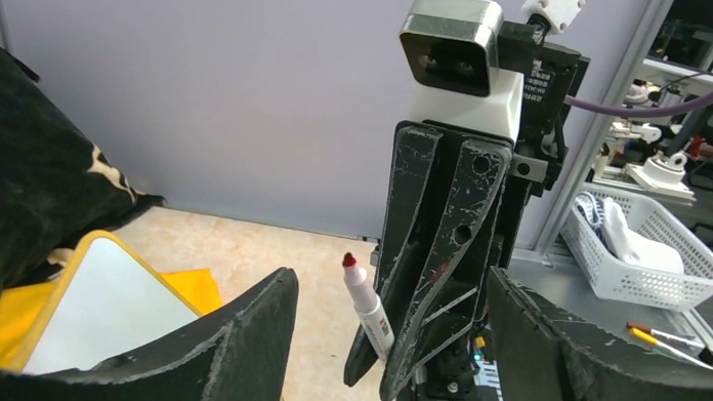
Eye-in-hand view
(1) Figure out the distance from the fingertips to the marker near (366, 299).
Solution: 14 mm.
